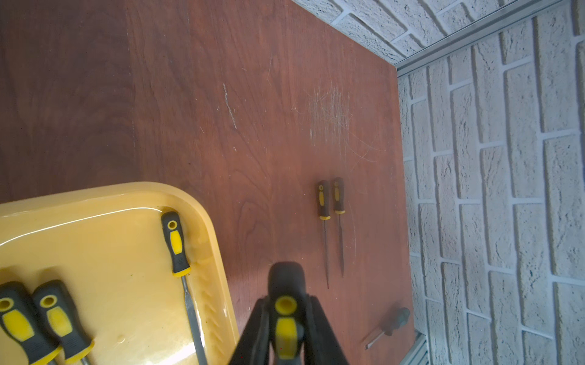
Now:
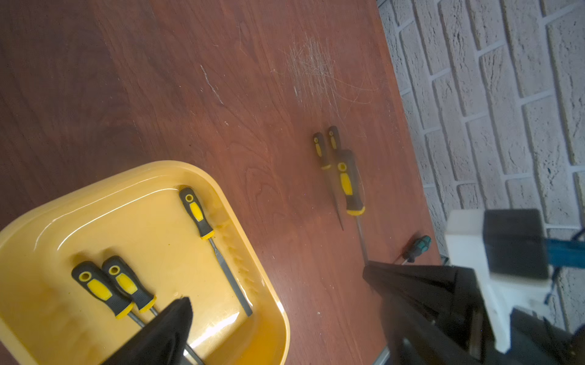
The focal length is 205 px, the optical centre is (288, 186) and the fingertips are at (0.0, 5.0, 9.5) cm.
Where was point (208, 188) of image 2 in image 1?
[197, 218]
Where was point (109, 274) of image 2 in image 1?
[39, 306]
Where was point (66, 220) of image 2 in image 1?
[6, 224]
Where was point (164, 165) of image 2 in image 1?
[150, 187]
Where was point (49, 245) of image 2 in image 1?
out of view
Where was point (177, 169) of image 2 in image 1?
[164, 193]
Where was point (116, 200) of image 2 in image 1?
[82, 211]
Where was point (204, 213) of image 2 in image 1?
[185, 245]
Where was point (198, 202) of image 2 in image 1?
[181, 231]
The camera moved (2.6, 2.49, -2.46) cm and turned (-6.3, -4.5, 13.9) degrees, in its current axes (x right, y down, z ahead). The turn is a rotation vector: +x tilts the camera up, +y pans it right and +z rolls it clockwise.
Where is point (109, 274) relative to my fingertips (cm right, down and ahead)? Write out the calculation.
In image 1: (39, 306)
Lens distortion: small
Corrected for the turn = (39, 306) rotated by (6.3, 4.5, -13.9) degrees = (117, 316)
Disparity in y = 316 - 274 = 42 px
Pixels from centre = 316 - 186 = 130 px
Depth = (focal length * move down - pixels from centre * move ahead) / disparity = (205 * 2.49 - 130 * (-2.46)) / 42 = (510.45 - (-319.8)) / 42 = 830.25 / 42 = 19.8 cm
Right of the camera: about -17.4 cm
Down from the camera: about 8.0 cm
Offset = (right, down, depth) - fingertips = (-17.4, 8.0, 19.8) - (0.0, 5.0, 9.5) = (-17.4, 3.0, 10.3) cm
Would the fingertips close on that exact spot? no
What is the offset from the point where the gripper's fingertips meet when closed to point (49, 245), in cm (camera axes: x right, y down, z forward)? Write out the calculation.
In image 1: out of view, so can't triangulate
Depth: about 18.1 cm
Right of the camera: about -21.3 cm
Down from the camera: about 4.9 cm
Offset = (right, down, depth) - fingertips = (-21.3, 4.9, 18.1) - (0.0, 5.0, 9.5) = (-21.3, -0.1, 8.6) cm
Would the fingertips close on that exact spot? no
